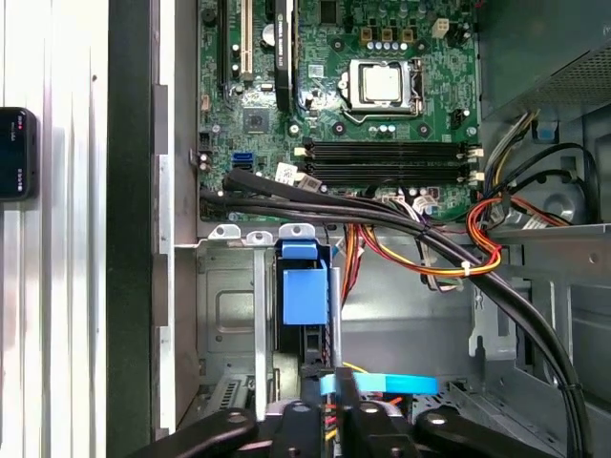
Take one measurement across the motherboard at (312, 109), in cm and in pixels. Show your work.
Physical size ≈ 24.2 cm
Opposite edges: (200, 109), (476, 109)
Size in pixels = 476 - 200 = 276 px
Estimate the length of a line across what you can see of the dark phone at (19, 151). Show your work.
Physical size ≈ 7.8 cm
Opposite edges: (19, 108), (19, 200)
Size in pixels = 200 - 108 = 92 px
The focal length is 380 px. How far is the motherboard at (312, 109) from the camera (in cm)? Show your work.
Distance from the camera = focal length · physical size / size in pixels = 380 · 24.2 / 276 = 33.3 cm
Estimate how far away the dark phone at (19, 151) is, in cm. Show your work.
Distance from the camera = focal length · physical size / size in pixels = 380 · 7.8 / 92 = 32.2 cm
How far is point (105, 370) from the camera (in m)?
0.157
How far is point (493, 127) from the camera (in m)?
0.344
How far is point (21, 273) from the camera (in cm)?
32.3
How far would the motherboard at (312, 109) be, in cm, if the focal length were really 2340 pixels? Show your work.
Distance from the camera = focal length · physical size / size in pixels = 2340 · 24.2 / 276 = 205.2 cm
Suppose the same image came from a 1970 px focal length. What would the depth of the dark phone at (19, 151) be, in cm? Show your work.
Distance from the camera = focal length · physical size / size in pixels = 1970 · 7.8 / 92 = 167.0 cm
